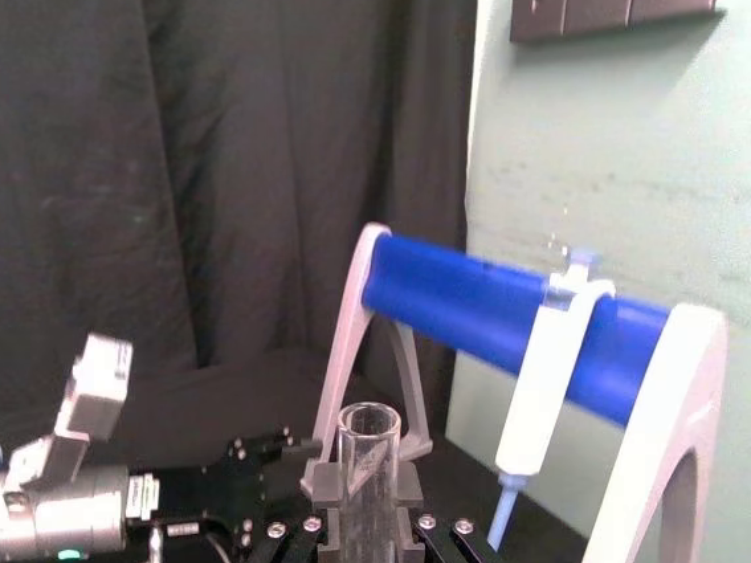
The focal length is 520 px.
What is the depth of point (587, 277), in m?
0.300
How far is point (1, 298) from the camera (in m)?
0.671
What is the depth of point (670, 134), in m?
0.624
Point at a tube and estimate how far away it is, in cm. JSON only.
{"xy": [370, 425], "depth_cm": 14.4}
